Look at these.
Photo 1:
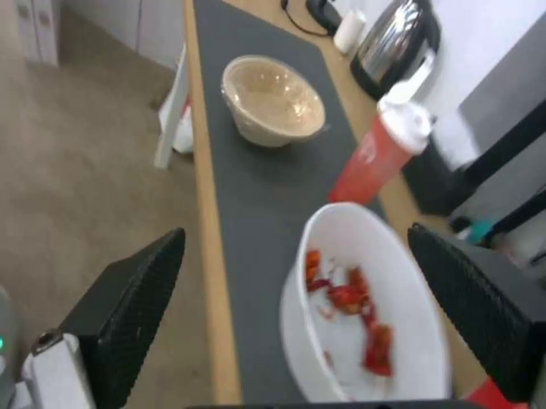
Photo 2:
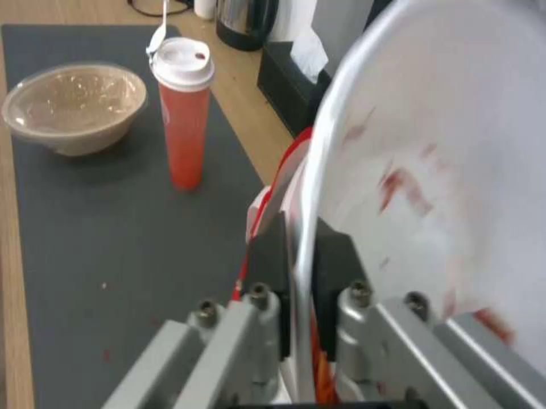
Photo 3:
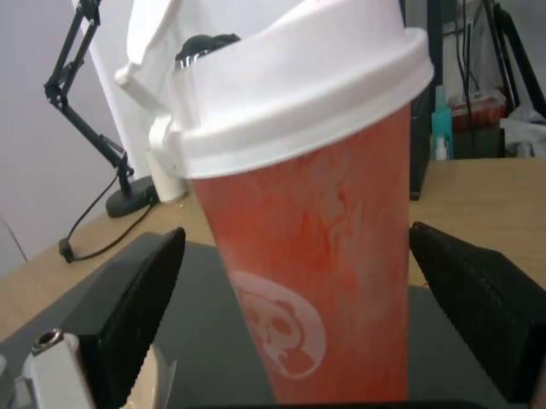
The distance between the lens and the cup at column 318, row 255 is 3.2in.
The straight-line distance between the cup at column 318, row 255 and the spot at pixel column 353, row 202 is 0.6in.
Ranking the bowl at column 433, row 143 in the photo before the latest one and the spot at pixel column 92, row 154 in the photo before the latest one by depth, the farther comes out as the spot at pixel column 92, row 154 in the photo before the latest one.
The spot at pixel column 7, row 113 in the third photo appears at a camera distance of 33.5in.
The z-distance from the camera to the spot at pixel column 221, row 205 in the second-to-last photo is 21.0in.
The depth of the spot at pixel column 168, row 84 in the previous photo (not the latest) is 15.1in.
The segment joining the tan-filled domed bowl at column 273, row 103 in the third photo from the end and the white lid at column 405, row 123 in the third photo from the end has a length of 10.2in.
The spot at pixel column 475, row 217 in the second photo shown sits 7.8in from the camera.
